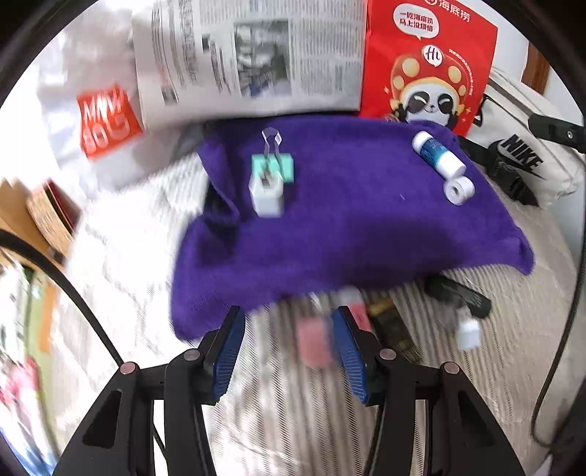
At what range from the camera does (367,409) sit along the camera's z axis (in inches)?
4.77

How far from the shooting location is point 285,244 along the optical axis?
186 mm

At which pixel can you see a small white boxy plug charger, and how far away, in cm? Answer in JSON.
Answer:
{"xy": [266, 196], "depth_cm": 18.4}

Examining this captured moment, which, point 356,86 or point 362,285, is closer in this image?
point 362,285

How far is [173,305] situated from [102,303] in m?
0.104

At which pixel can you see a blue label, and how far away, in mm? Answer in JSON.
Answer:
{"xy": [438, 153], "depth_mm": 218}

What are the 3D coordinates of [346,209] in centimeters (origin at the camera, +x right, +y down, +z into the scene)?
(5.4, -4.2, 20.3)

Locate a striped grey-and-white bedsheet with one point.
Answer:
(512, 378)

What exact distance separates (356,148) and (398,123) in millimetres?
80

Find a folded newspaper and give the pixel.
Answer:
[256, 55]

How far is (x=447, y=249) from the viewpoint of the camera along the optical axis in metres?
0.178

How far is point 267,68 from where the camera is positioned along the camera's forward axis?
0.188m

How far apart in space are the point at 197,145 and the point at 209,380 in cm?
31.2

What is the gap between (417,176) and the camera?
23.1 centimetres

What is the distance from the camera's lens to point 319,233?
190 millimetres

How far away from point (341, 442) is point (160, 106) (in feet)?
0.967

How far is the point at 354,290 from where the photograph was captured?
0.155 metres

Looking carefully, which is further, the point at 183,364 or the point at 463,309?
the point at 463,309

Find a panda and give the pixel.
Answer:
(429,66)

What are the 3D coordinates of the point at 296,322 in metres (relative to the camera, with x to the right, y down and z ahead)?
(0.005, 0.049, 0.158)

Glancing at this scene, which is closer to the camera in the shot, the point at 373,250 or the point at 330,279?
the point at 330,279

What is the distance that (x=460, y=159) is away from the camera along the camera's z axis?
0.223m

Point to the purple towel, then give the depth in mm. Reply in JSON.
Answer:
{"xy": [348, 227], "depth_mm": 193}
